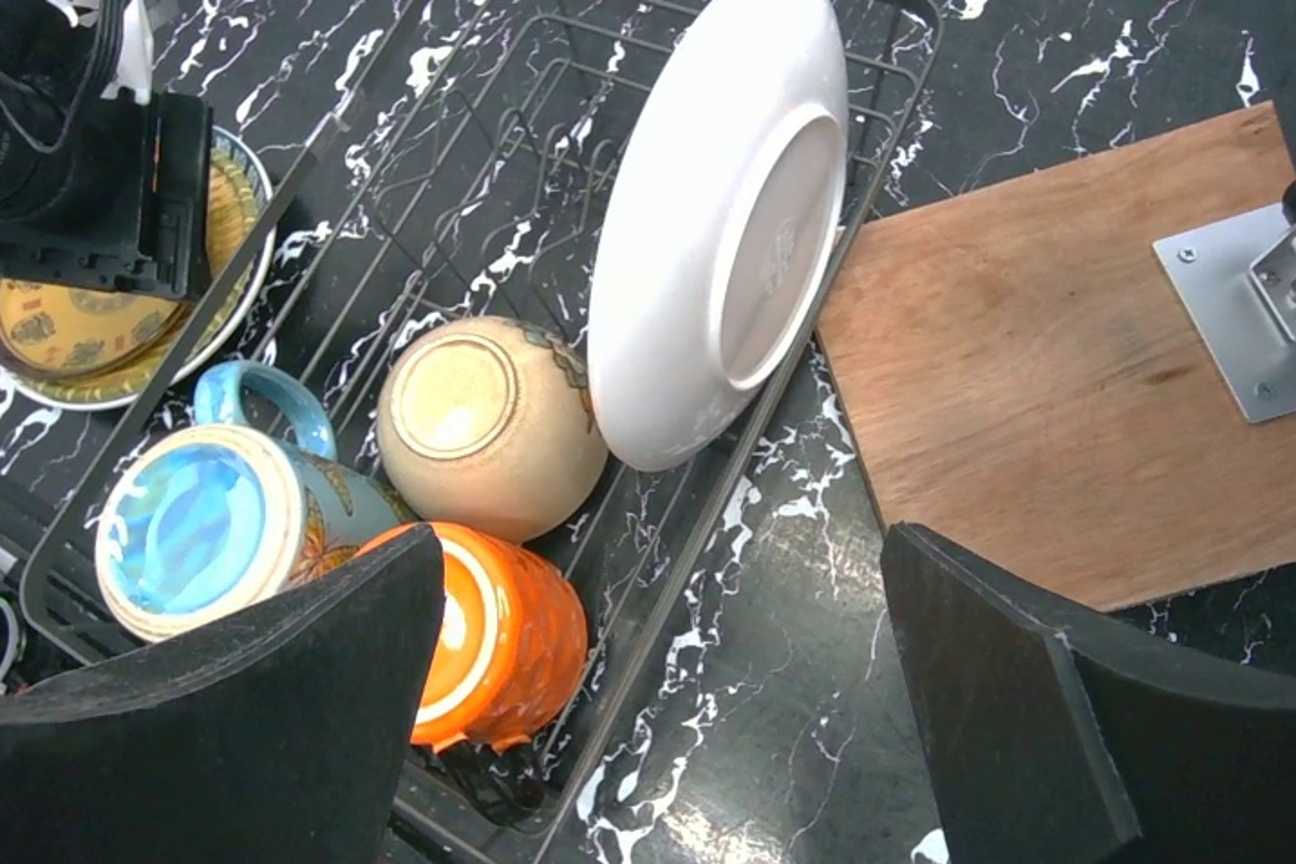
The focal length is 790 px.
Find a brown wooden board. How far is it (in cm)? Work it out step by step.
Pixel: (1060, 443)
Opposite edges: (1035, 174), (1163, 593)
Apparent size = sqrt((1163 - 1035)^2 + (593 - 174)^2) = 438 px
Actual size ≈ 21.8 cm
Depth = focal length * actual size / apparent size = 790 * 21.8 / 438 = 39.3 cm
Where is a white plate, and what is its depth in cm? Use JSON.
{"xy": [729, 181], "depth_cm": 25.4}
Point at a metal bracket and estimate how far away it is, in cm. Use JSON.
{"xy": [1257, 295], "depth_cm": 36.8}
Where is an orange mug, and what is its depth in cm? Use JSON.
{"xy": [512, 651], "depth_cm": 28.6}
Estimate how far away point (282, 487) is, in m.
0.288
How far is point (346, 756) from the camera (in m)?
0.104
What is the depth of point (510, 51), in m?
0.504
